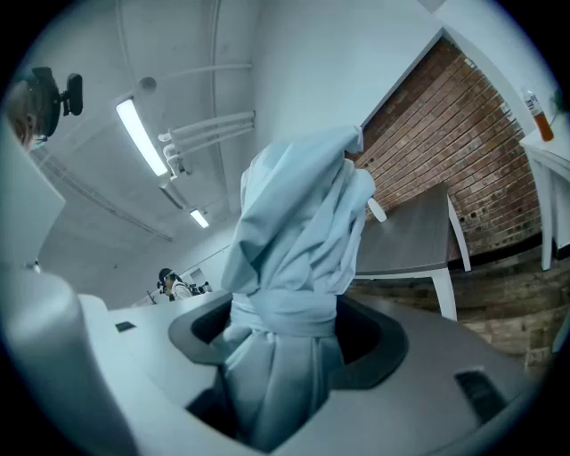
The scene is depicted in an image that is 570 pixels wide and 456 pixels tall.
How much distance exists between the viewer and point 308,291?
7.9 centimetres

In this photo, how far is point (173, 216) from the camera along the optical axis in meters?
3.268

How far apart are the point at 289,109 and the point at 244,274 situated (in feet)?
5.536

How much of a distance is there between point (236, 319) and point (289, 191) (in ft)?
0.284

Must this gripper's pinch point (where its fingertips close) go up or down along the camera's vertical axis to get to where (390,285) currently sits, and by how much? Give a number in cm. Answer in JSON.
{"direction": "down", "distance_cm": 66.7}

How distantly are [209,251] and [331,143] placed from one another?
5334 mm

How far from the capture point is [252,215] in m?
0.074

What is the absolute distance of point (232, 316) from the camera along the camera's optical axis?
7.4 centimetres

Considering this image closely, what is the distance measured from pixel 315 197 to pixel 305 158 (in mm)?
25

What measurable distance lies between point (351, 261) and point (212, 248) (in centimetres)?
532.1

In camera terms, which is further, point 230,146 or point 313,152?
point 230,146

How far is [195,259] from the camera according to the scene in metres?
4.223

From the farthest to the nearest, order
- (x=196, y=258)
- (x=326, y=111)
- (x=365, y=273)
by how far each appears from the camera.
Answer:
(x=196, y=258) > (x=326, y=111) > (x=365, y=273)

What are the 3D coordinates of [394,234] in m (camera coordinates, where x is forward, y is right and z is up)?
(0.634, 0.611, -0.057)

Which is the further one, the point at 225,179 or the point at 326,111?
the point at 225,179

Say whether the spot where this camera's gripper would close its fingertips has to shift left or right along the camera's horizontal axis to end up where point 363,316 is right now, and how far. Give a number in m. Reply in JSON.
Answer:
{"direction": "right", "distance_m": 0.052}

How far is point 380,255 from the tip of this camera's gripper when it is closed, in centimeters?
68.0

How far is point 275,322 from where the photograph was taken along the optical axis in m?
0.071

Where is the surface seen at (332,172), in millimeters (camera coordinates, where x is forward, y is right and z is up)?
(85, 32, 35)

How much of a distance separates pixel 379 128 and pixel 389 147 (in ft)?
0.541

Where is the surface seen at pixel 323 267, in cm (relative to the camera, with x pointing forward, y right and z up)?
(8.2, 2.4, -2.8)

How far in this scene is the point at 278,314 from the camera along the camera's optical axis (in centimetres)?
7.1

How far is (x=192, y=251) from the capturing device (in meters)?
4.286

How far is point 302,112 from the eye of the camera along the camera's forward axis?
110.6 centimetres

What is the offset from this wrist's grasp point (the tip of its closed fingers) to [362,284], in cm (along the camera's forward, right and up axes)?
(161.2, 111.7, -82.3)

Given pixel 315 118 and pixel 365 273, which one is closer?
pixel 365 273

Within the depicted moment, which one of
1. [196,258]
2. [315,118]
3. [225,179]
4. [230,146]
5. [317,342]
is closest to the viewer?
[317,342]
